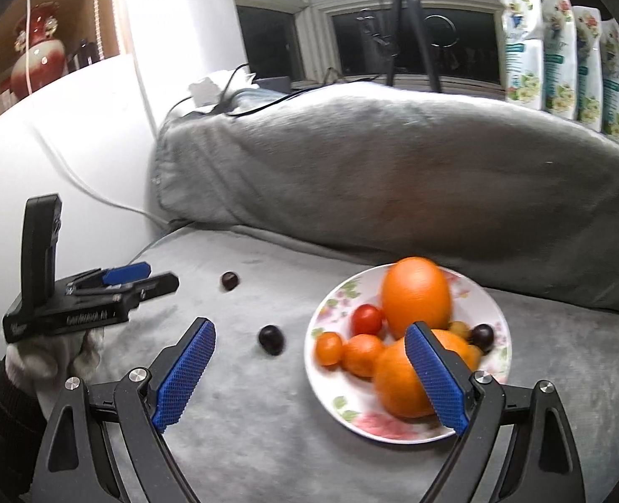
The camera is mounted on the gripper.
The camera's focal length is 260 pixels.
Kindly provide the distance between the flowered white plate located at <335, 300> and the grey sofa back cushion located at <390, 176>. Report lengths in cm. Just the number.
12.8
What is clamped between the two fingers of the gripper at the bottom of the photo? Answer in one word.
Nothing
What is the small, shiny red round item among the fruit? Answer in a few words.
a cherry tomato
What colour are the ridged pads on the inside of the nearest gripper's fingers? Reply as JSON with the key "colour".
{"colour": "blue"}
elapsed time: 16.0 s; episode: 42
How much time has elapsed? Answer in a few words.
16.0 s
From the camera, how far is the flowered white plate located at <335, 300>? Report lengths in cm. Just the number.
24.3
